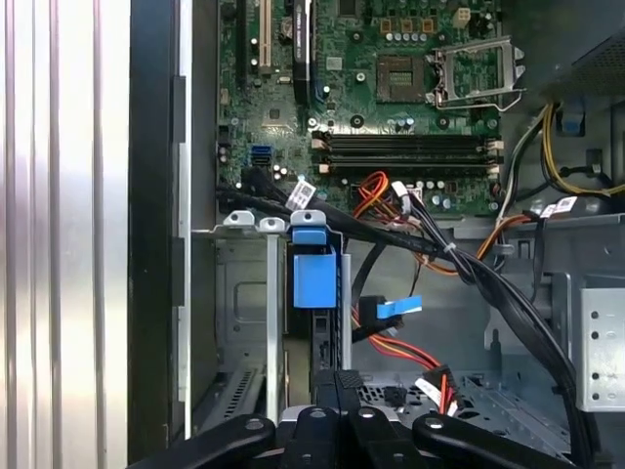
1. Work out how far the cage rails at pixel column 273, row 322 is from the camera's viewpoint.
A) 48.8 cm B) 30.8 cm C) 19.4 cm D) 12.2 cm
C
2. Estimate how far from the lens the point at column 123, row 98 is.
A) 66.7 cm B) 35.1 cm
B
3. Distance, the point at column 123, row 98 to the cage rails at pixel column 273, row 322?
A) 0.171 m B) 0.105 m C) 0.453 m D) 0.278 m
D
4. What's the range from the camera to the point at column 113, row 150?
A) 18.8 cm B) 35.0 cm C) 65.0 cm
B
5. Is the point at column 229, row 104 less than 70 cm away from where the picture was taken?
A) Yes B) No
A
